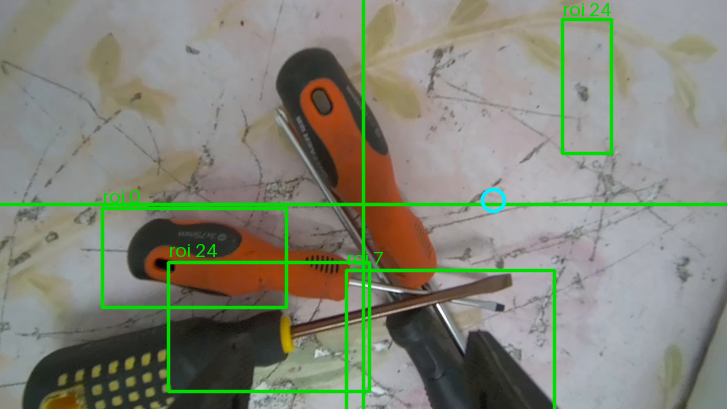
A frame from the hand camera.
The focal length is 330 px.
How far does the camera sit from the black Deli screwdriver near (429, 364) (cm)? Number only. 14.4
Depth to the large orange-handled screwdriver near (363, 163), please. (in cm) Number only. 12.6
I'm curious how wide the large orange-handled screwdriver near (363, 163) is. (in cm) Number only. 2.6
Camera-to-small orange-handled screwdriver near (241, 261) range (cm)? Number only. 12.6
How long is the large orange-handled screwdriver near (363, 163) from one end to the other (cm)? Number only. 10.2
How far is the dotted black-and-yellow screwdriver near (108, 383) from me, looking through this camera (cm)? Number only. 11.7
